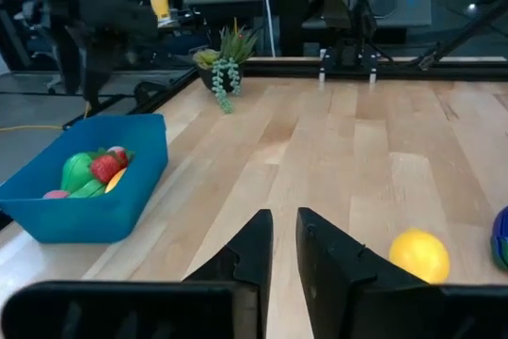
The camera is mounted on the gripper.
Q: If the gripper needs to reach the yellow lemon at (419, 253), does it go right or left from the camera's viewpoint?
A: right
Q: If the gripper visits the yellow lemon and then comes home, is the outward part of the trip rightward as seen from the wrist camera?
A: yes
